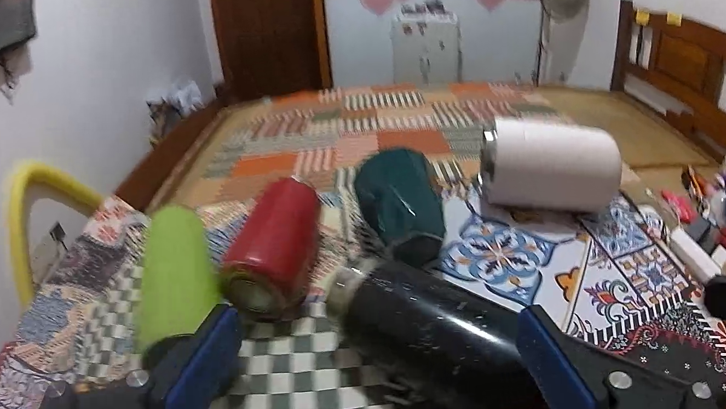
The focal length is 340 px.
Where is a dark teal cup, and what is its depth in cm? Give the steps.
Pixel: (400, 205)
Opposite edges: (365, 219), (440, 197)
Size in pixels = √((440 − 365)² + (219 − 197)²) = 78 px
True size ≈ 6.0 cm
Distance = focal length × true size ÷ size in pixels = 340 × 6.0 ÷ 78 = 26.2 cm
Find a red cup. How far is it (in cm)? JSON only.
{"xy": [274, 254], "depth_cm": 21.3}
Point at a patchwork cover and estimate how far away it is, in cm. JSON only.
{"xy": [378, 123], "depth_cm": 99.8}
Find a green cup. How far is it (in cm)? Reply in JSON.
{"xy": [176, 276], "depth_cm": 18.8}
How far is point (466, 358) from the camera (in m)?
0.139
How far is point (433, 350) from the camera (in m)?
0.146
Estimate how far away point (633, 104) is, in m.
1.219
